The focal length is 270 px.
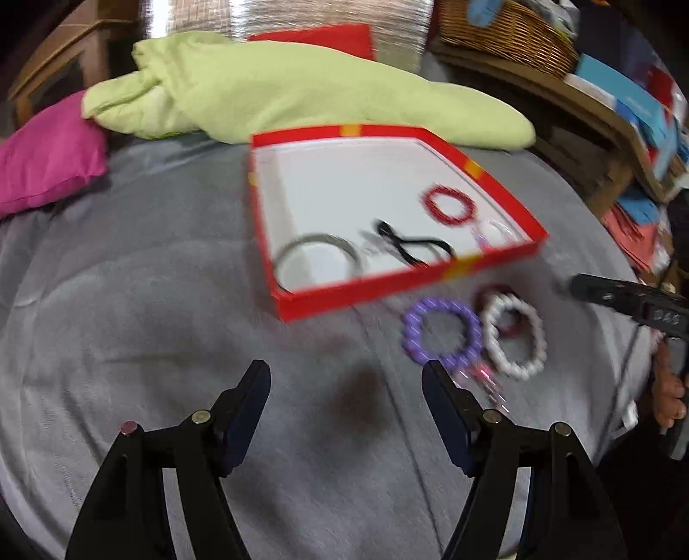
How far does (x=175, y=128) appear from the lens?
0.284 meters

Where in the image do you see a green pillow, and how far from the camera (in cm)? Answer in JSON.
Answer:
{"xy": [301, 99], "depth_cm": 30.4}

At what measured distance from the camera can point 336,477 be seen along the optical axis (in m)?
0.121

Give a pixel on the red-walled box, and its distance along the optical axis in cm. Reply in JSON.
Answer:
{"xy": [370, 297], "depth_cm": 18.1}

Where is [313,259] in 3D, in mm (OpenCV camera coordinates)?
(-24, -28, 203)

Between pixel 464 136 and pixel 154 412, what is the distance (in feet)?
1.832

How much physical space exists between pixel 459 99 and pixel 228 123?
0.400 meters

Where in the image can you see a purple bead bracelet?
[441,330]

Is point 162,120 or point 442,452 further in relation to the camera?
point 162,120

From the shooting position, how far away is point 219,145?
1.099 ft

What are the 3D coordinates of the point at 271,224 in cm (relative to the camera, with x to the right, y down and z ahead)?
(-6.5, -6.4, 22.5)

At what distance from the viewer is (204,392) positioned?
0.455ft

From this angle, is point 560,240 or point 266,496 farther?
point 560,240

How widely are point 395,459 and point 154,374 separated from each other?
163 mm

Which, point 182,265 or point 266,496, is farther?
point 182,265

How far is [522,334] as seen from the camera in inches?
7.00

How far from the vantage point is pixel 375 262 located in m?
0.203

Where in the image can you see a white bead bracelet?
(514,336)

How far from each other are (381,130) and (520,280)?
0.938 ft

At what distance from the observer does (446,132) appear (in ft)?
1.211

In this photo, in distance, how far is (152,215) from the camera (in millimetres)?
235

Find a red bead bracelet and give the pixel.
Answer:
(450,206)

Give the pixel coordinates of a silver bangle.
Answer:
(316,259)
